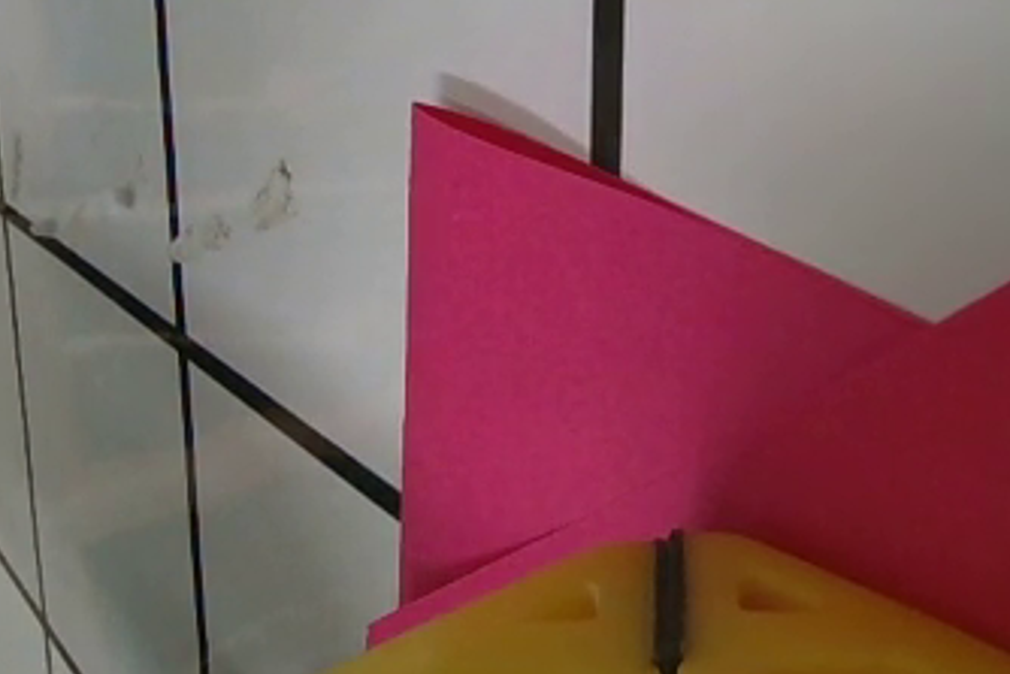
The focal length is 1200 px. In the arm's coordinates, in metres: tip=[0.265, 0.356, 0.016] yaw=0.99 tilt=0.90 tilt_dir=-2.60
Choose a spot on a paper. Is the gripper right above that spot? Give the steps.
Paper: at (618, 367)
Spot straight below the gripper: (720, 586)
Gap right in the picture ≈ -0.009 m
Gap up in the picture ≈ 0.018 m
Picture right, in the arm's axes = (cos(yaw), sin(yaw)) = (cos(0.99), sin(0.99)) = (0.549, 0.836)
Picture up, in the arm's axes = (-sin(yaw), cos(yaw)) = (-0.836, 0.549)
Move = gap right * picture right + gap up * picture up = -0.009 * (0.549, 0.836) + 0.018 * (-0.836, 0.549) = (-0.020, 0.002) m
New position = tip + move = (0.265, 0.356) + (-0.020, 0.002) = (0.245, 0.358) m
Length of the move = sqrt((-0.020)^2 + 0.002^2) = 0.02010 m
Lined up (within 0.02 m)? 0.02010 >= 0.02, so no
